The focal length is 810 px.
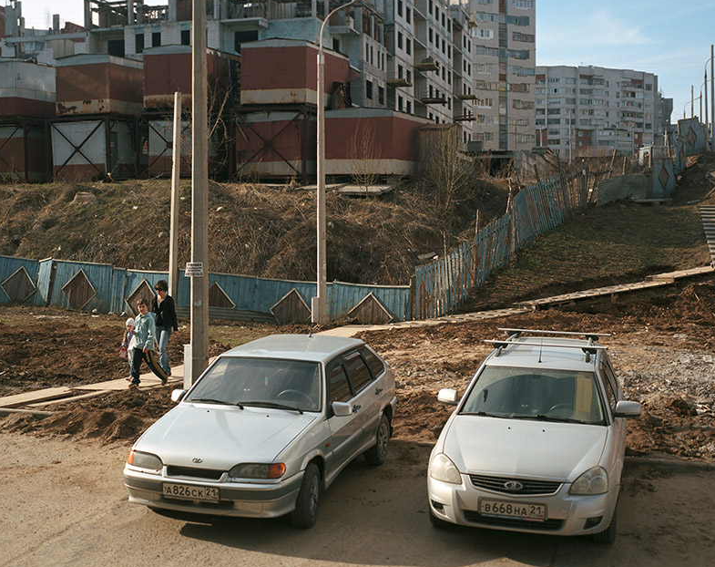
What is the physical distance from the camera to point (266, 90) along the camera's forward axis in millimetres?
42879

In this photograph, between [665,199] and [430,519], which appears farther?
[665,199]

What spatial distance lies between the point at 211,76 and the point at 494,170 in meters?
27.2

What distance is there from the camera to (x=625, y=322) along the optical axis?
21.0 metres

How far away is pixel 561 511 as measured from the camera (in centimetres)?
679

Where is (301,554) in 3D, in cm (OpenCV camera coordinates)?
(-49, 236, 701)

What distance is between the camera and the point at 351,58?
57.8 meters

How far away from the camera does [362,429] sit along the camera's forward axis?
29.8 ft

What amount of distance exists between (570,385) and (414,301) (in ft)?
48.3

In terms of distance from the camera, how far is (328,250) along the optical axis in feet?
101

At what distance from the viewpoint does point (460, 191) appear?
40514mm

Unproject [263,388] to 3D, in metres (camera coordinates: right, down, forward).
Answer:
(-1.00, 1.12, 8.55)

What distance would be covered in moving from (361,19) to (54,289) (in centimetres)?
3710

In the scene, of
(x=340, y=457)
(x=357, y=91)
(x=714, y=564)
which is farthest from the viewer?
(x=357, y=91)

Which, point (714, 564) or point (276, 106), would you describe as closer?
point (714, 564)

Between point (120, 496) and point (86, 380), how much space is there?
7.04 meters

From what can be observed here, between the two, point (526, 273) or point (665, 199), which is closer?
point (526, 273)

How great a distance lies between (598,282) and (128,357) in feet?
58.7

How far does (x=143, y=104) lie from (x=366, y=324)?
93.7 feet

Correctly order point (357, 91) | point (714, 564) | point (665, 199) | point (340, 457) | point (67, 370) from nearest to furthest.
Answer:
point (714, 564)
point (340, 457)
point (67, 370)
point (665, 199)
point (357, 91)

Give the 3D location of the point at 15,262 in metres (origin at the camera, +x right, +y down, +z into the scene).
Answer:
(-12.66, -0.76, 29.52)

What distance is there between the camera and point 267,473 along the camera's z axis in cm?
717

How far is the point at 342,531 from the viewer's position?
7.59m
